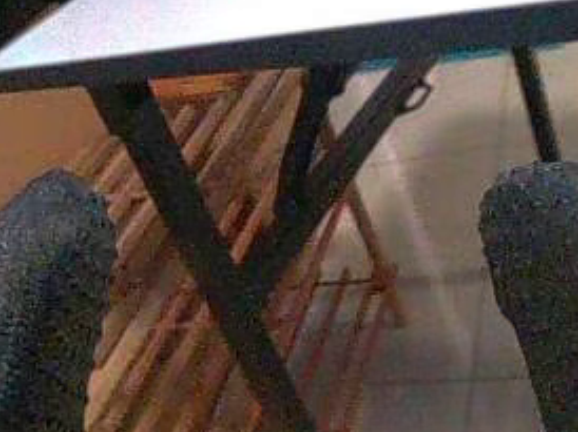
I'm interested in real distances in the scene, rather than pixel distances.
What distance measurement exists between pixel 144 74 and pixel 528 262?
0.41m

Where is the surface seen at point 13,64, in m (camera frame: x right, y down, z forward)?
(-0.185, -0.101, 0.555)

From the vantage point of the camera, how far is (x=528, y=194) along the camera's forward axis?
0.10 metres

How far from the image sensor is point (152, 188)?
59.2 centimetres

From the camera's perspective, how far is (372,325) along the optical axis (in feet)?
4.07

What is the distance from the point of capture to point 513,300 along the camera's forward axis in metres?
0.10

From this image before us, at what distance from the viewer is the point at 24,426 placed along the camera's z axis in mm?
70

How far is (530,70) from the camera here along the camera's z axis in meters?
1.15

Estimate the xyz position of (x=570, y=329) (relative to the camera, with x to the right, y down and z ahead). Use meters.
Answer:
(0.027, 0.011, 0.086)

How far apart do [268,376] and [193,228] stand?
0.15 m

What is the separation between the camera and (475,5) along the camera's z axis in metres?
0.36

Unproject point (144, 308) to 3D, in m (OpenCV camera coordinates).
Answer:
(-0.125, 0.080, 0.740)

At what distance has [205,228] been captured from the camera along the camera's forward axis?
0.62 m

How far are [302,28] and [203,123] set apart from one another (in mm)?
563

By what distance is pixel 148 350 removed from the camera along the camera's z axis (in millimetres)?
733

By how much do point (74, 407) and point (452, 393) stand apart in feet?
3.49
